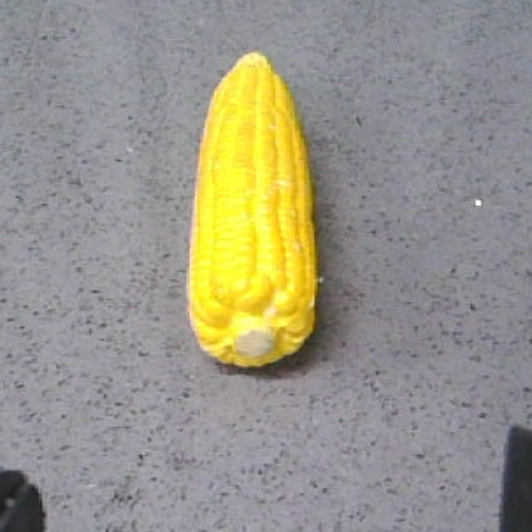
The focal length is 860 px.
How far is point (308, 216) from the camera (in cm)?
32.8
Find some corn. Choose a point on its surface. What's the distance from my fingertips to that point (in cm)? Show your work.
Where the fingertips would meet: pixel (283, 527), depth ≈ 11.7 cm
Corn: pixel (253, 257), depth ≈ 29.9 cm
Forward = object depth - fingertip depth = 29.9 - 11.7 = 18.2 cm
Right of the fingertips ≈ -0.6 cm
Down from the fingertips ≈ -4.3 cm
Straight-line distance = √(forward² + right² + down²) = √(18.2² + (-0.6)² + (-4.3)²) = 18.7 cm
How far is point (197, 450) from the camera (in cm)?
30.4
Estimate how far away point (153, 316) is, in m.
0.343
